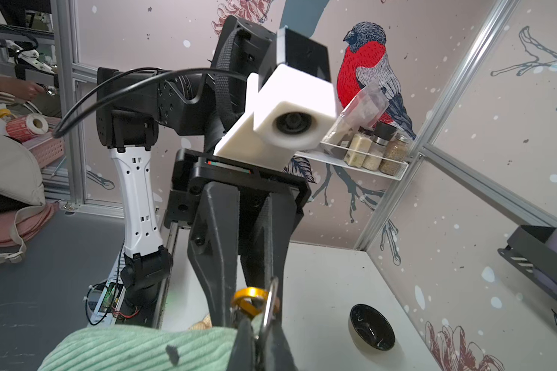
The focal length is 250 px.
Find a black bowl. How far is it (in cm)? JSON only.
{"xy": [368, 322], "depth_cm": 66.7}
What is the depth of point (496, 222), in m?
0.631
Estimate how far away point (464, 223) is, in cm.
70.2
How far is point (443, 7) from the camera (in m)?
0.660
